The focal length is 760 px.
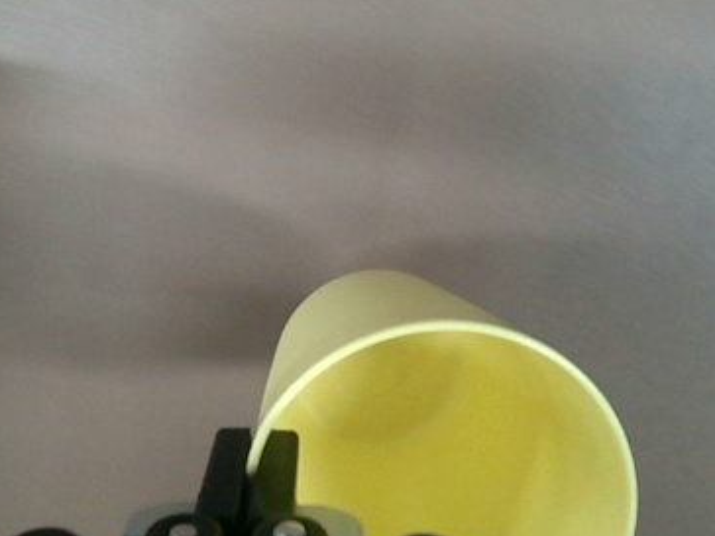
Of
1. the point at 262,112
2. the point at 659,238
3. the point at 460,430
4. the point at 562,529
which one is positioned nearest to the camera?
the point at 562,529

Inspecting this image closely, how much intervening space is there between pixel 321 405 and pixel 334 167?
0.080m

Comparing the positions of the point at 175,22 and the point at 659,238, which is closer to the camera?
the point at 175,22

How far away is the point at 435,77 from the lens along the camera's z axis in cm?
25.6

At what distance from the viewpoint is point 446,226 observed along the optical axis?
0.889 ft

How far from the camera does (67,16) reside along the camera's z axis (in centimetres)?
23.8

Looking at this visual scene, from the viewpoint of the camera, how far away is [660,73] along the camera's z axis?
26.4 cm

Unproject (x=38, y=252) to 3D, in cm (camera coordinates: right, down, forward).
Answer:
(-11.1, -0.5, 25.8)

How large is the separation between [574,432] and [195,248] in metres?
0.143

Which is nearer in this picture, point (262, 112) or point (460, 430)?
point (460, 430)

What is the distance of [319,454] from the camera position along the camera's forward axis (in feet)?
0.790

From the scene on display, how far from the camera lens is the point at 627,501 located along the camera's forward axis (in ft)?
0.516

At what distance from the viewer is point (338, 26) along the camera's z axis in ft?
0.815

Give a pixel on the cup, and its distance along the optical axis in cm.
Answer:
[454, 464], 22.6 cm

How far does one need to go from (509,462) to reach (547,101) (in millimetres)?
124

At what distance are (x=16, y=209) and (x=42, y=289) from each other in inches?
1.17

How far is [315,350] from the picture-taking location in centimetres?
15.5

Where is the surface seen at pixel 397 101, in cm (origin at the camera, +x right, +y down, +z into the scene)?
(1.3, -5.7, 25.7)
